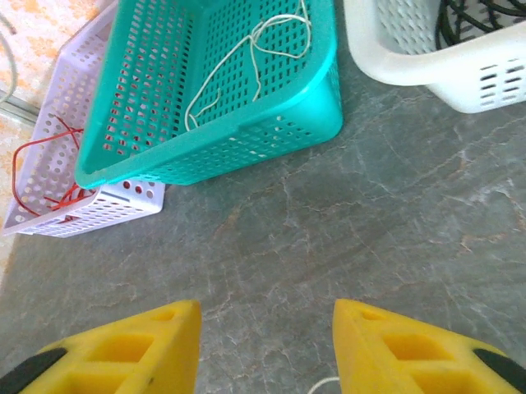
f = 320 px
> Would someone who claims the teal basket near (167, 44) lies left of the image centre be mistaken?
no
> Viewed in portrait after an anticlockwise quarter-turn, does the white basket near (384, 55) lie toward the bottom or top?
top
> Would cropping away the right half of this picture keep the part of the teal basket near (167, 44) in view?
yes
